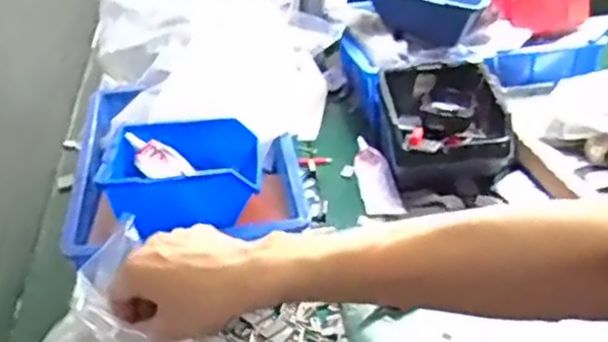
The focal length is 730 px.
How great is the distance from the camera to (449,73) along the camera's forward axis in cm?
80.9

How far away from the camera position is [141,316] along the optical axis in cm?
54.2

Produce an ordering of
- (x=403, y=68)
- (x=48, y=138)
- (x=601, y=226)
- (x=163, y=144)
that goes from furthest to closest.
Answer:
(x=48, y=138) > (x=403, y=68) > (x=163, y=144) > (x=601, y=226)

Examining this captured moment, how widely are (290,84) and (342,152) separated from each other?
96mm

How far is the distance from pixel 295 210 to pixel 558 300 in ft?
0.80

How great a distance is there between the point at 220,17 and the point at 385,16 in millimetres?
191

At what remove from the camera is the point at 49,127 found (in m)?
1.21

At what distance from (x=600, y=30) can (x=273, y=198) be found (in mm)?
432

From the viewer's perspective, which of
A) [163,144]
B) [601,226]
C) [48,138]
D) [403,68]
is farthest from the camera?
[48,138]

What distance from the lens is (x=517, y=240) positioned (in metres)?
0.43

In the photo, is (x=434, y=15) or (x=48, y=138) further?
(x=48, y=138)

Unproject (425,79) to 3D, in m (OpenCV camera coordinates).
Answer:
(0.134, -0.101, 0.809)

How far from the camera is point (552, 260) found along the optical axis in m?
0.43

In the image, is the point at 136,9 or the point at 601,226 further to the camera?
the point at 136,9

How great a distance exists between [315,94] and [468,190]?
0.20 metres

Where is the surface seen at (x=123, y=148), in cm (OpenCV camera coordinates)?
(-16.4, -2.1, 66.7)

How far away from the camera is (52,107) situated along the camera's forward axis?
1.21 m

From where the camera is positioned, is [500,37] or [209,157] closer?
[209,157]

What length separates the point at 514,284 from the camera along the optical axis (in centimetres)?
44.4

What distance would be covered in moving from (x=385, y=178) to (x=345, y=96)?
21.2 cm

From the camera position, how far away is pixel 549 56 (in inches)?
32.26

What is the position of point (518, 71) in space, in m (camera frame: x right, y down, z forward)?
(0.246, -0.114, 0.835)

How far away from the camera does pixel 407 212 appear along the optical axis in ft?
2.38
